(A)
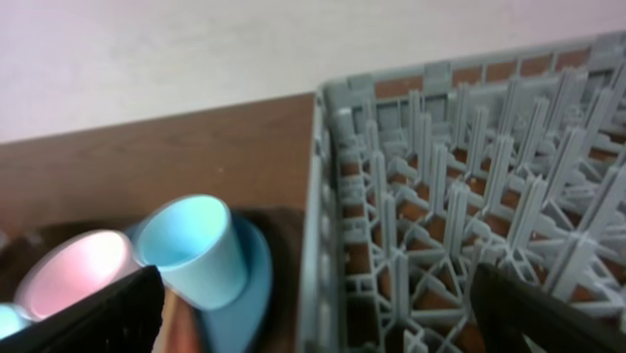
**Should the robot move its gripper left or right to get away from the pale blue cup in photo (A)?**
right

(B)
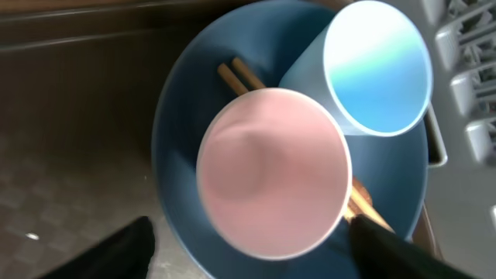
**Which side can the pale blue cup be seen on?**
right

